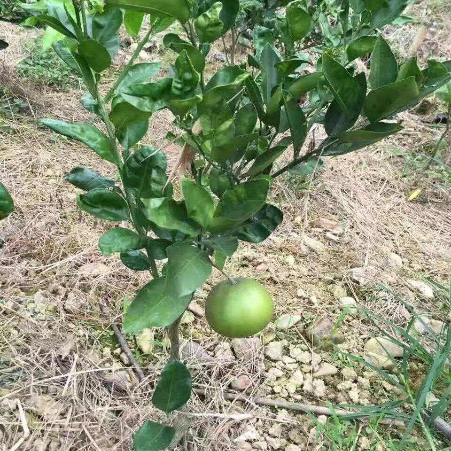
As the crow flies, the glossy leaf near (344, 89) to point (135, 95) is 7.9 in.
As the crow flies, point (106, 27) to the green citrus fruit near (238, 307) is 12.9 in.
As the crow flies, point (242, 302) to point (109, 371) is 15.4 in.
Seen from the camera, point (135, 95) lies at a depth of 26.7 in.
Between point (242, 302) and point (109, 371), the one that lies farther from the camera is point (109, 371).
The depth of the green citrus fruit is 31.7 in.
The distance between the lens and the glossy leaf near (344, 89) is 28.1 in.
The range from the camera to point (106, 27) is 29.8 in.
